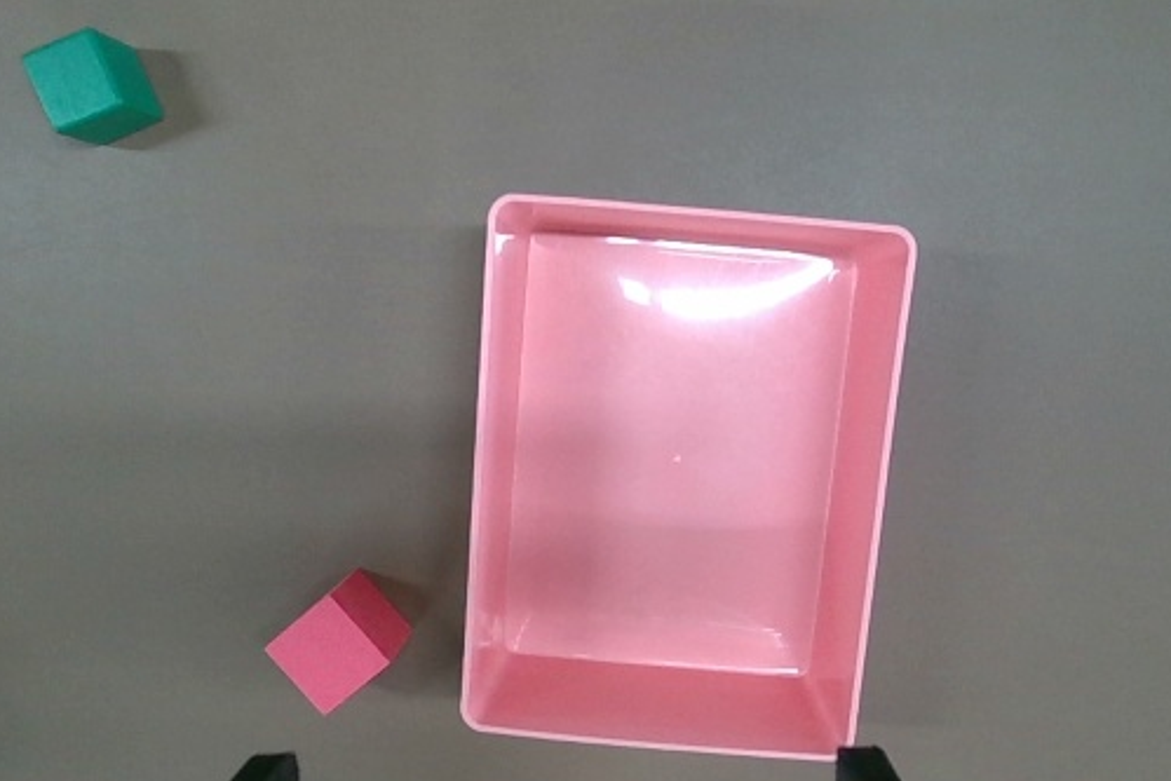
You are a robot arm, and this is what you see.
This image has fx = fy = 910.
Input: Is a gripper opening of 3 cm too small to fit around the green cube at pixel (95, 90)?
A) Yes
B) No
Output: A
Input: To place the green cube at pixel (95, 90) at the horizontal centre of the image, should we move it left or right?
A) right
B) left
Output: A
Input: Say whether the green cube at pixel (95, 90) appears up or down from the pink tray at pixel (688, 374) in the image.
A) down
B) up
Output: B
Input: Given that the pink tray at pixel (688, 374) won't move, must the green cube at pixel (95, 90) go left or right to reach it?
A) right
B) left
Output: A
